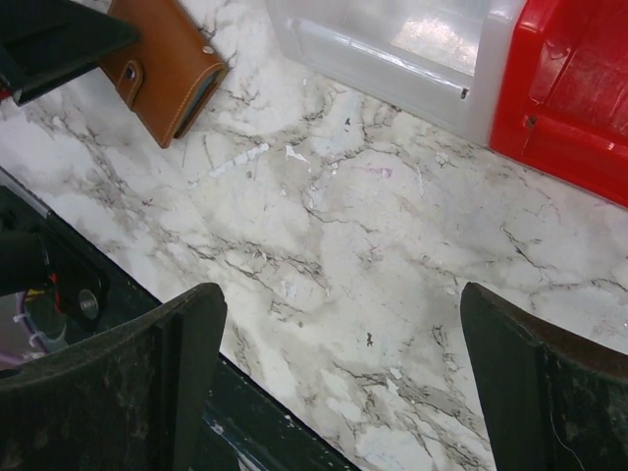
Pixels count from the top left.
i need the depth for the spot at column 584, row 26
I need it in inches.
About 6.9in
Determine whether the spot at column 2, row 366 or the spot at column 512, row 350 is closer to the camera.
The spot at column 512, row 350
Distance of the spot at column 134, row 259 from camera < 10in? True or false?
False
